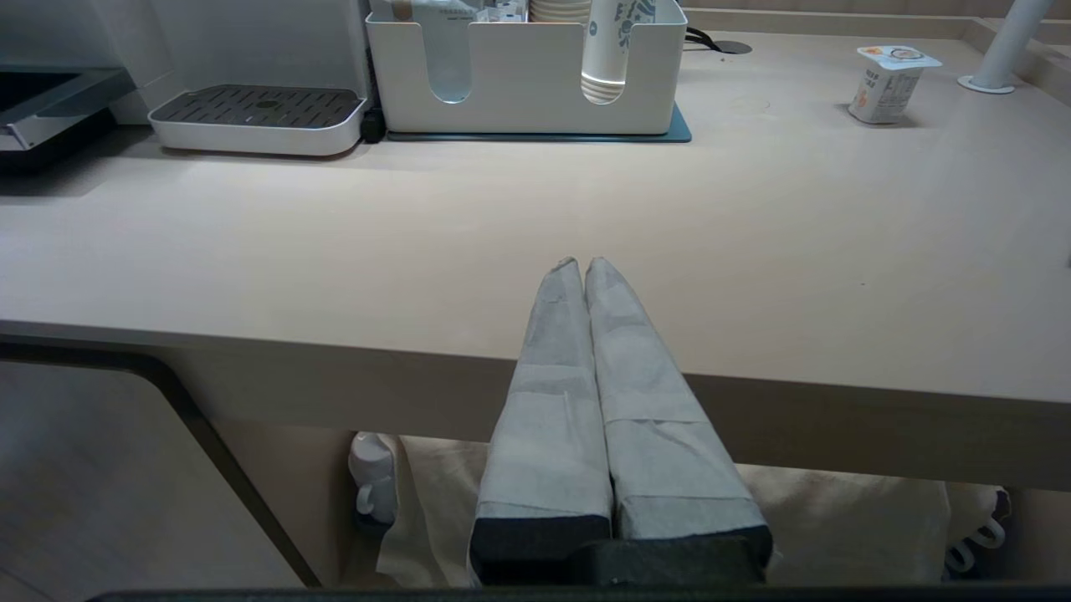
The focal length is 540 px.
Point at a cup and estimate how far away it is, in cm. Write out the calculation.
Location: (891, 84)
Edges: (889, 123), (901, 45)
Apparent size = sqrt((901 - 889)**2 + (123 - 45)**2) = 79 px
Actual size ~ 7.8 cm
Depth = focal length * actual size / apparent size = 540 * 7.8 / 79 = 53.3 cm
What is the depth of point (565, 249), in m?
0.40
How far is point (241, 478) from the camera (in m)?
0.47
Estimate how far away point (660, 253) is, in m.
0.40
